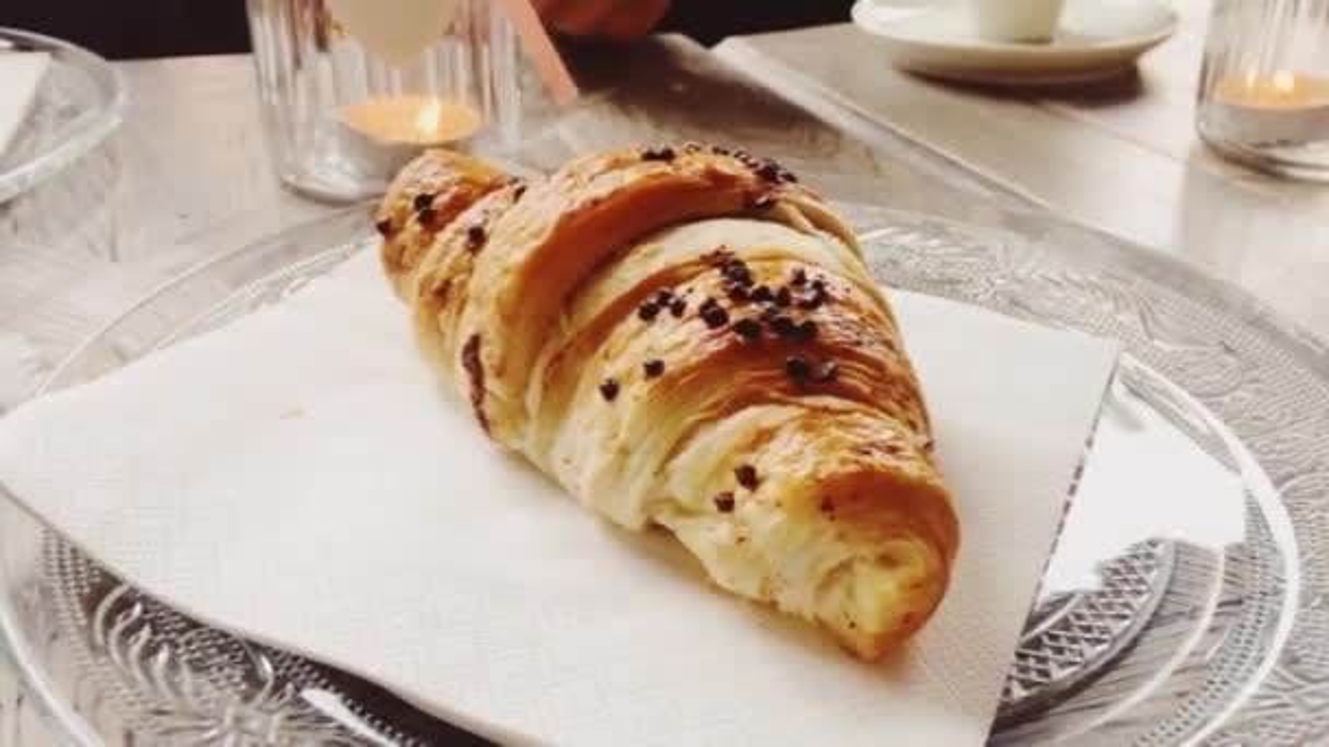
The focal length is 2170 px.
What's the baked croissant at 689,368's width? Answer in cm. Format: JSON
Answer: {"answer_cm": 7}
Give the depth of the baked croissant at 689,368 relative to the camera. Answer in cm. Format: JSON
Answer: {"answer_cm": 41}
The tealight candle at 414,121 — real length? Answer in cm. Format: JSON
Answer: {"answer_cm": 4}
